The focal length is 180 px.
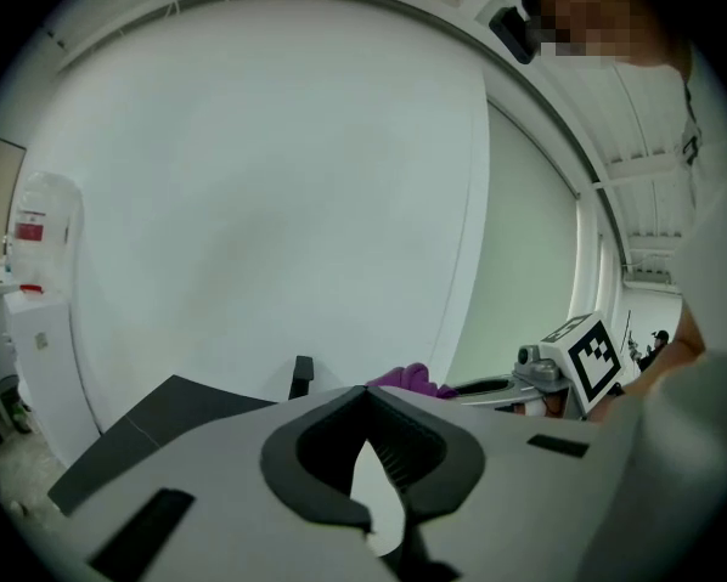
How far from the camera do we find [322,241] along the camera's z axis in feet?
1.539

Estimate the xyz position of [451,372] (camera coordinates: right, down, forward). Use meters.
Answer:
(0.375, 0.345, 0.694)

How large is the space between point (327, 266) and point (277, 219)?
0.182 meters

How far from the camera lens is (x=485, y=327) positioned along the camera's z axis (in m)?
0.795

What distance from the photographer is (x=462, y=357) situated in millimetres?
741

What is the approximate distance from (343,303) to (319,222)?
0.737 feet

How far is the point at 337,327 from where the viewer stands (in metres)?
0.496

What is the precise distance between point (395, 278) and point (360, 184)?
289 millimetres

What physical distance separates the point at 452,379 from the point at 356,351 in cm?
49.3

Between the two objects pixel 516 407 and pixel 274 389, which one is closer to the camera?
pixel 516 407

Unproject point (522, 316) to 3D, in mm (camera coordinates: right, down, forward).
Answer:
(940, 143, 880)

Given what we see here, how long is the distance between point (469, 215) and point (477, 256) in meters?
0.148

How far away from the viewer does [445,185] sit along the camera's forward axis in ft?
1.773

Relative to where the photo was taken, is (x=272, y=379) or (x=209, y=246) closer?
(x=209, y=246)

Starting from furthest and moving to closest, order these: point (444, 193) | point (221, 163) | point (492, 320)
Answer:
1. point (492, 320)
2. point (444, 193)
3. point (221, 163)

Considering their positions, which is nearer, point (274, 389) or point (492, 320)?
point (274, 389)

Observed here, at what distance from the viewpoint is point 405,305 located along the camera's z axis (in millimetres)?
537

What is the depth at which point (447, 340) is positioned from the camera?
0.586 metres

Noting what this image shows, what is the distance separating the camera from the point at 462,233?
566 mm

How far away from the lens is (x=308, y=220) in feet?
1.498

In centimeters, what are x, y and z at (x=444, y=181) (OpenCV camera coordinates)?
(26.9, -36.9, 53.8)

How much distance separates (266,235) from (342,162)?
0.292 metres

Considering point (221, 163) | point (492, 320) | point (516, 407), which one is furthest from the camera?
point (492, 320)
